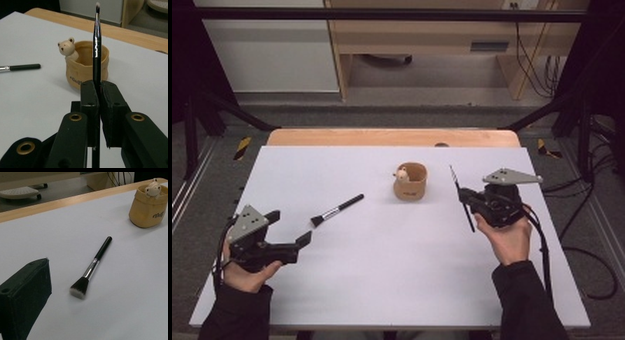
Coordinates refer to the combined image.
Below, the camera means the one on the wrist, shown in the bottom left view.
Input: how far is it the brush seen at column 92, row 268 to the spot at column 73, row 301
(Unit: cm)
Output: About 6.3 cm apart.
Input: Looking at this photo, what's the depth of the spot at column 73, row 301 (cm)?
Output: The camera is 22.7 cm from the spot at column 73, row 301.
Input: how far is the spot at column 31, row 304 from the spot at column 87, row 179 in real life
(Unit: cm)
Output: My estimate is 237.7 cm.
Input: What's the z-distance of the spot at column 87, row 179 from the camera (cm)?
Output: Somewhere near 217.0 cm.
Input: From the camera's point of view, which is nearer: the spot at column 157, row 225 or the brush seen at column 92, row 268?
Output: The closer one is the brush seen at column 92, row 268.
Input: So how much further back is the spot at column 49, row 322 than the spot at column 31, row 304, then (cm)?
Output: The gap is 13.3 cm.
